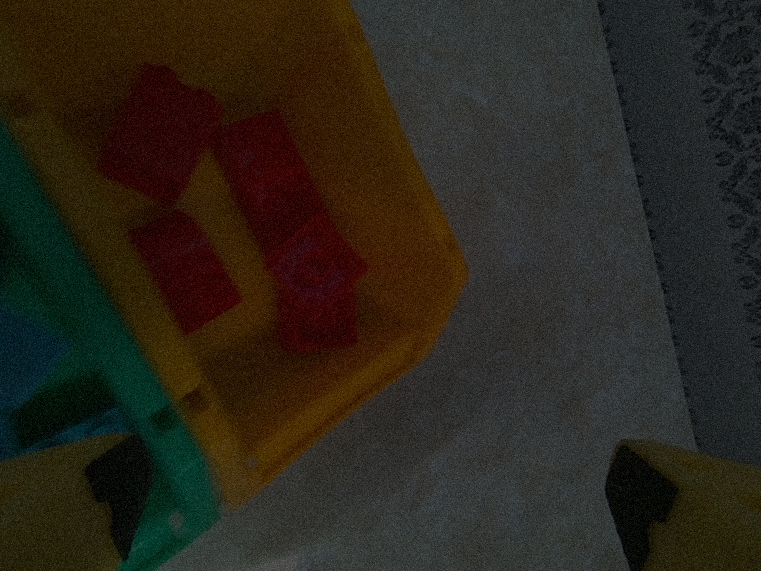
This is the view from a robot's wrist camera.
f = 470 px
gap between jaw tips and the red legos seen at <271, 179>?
around 151 mm
